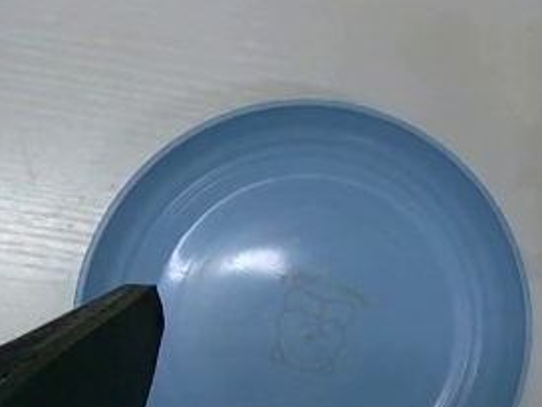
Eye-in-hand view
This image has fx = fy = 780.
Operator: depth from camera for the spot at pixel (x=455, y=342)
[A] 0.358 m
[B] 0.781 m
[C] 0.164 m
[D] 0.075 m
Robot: [A] 0.358 m
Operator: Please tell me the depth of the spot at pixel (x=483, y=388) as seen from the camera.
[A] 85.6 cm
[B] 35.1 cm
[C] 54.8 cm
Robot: [B] 35.1 cm
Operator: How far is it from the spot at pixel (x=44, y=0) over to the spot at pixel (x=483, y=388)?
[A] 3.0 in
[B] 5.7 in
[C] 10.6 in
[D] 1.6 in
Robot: [C] 10.6 in
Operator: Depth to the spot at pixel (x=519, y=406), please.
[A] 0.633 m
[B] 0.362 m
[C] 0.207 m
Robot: [B] 0.362 m
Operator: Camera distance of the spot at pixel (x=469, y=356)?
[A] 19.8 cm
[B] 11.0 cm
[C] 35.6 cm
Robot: [C] 35.6 cm
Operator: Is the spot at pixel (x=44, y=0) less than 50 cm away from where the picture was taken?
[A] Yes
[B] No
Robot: [A] Yes
